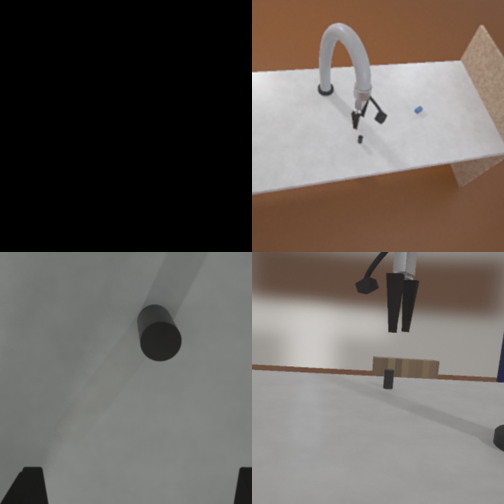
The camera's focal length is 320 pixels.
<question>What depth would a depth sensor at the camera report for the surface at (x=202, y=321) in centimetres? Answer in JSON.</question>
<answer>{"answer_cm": 24.1}</answer>
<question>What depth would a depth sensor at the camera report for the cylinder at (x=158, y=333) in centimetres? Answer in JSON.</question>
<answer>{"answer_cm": 19.4}</answer>
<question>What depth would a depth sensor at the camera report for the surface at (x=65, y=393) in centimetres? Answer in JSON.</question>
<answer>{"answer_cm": 26.5}</answer>
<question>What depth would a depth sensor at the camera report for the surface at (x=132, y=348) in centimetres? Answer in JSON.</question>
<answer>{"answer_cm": 24.9}</answer>
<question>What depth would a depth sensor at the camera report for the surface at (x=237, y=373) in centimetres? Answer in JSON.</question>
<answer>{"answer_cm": 25.9}</answer>
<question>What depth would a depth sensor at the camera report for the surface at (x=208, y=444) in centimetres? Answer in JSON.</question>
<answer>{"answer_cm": 28.8}</answer>
